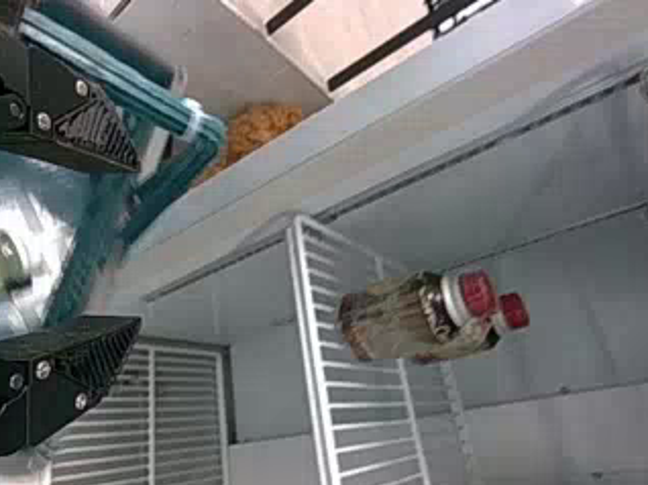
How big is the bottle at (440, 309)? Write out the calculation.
Physical size ≈ 12.8 cm
Endpoints: (343, 332), (496, 296)
Apparent size = sqrt((496 - 343)^2 + (332 - 296)^2) = 157 px
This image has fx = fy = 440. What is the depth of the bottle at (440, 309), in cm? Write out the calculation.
Depth = focal length * physical size / apparent size = 440 * 12.8 / 157 = 35.9 cm
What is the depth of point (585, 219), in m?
0.533
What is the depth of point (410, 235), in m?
0.515
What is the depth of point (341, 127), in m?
0.341
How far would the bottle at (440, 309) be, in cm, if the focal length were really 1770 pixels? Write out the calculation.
Depth = focal length * physical size / apparent size = 1770 * 12.8 / 157 = 144.3 cm
